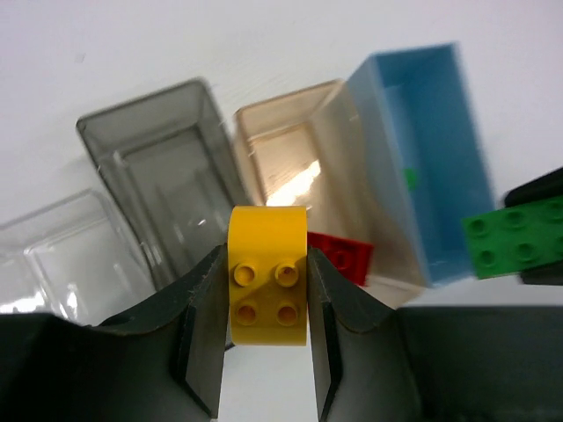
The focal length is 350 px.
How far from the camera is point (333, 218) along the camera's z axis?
0.966 feet

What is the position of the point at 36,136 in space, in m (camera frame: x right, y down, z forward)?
(-0.178, -0.054, 0.245)

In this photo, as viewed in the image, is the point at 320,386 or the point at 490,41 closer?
the point at 320,386

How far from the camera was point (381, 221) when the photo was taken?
10.25 inches

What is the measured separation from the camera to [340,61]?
0.308m

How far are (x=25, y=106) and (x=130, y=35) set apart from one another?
93 millimetres

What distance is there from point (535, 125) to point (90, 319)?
1.469 ft

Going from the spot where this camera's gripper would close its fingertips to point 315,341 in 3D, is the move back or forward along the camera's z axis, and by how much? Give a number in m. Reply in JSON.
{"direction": "back", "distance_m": 0.041}

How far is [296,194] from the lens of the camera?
0.288 metres

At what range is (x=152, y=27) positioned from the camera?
0.886 ft

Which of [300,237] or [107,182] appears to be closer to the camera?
[300,237]

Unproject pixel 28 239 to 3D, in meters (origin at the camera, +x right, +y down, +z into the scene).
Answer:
(-0.179, 0.020, 0.239)

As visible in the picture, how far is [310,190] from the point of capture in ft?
0.956

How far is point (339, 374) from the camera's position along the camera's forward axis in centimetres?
6.4

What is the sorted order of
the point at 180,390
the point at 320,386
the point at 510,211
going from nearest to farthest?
1. the point at 180,390
2. the point at 320,386
3. the point at 510,211

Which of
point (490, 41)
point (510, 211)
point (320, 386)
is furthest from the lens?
point (490, 41)

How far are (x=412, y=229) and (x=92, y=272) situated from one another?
0.747ft

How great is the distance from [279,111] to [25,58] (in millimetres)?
188

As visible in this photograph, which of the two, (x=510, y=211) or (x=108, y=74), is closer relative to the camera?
(x=510, y=211)

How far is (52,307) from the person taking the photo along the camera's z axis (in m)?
0.239

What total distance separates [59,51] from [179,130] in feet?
0.338

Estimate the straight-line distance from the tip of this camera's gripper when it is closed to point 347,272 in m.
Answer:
0.116

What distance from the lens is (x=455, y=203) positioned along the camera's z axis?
289 mm

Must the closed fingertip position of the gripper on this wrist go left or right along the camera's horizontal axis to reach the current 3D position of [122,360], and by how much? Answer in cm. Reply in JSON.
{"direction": "left", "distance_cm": 1.7}

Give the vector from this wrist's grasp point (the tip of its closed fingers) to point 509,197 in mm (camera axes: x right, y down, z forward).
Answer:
(116, -25, 16)

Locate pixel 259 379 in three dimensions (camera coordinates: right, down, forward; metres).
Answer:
(-0.020, 0.132, 0.269)

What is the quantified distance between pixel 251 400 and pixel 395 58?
0.917 feet
